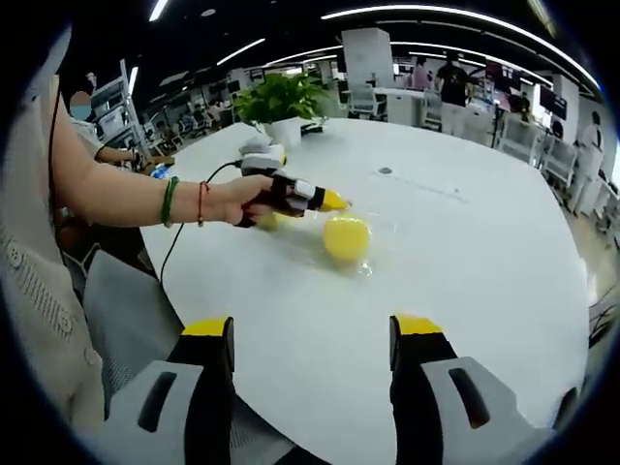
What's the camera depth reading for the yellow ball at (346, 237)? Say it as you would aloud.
thirty-one centimetres
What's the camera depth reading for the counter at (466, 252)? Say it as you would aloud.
thirty centimetres
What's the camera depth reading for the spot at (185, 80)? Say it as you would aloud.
three hundred sixty-one centimetres
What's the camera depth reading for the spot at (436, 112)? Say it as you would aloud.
two hundred eighteen centimetres
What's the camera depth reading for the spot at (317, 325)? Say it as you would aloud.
twenty-six centimetres
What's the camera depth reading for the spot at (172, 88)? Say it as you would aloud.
three hundred fifty-six centimetres
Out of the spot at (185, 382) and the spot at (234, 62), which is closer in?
the spot at (185, 382)
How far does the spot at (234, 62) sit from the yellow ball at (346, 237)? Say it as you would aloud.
six hundred twelve centimetres
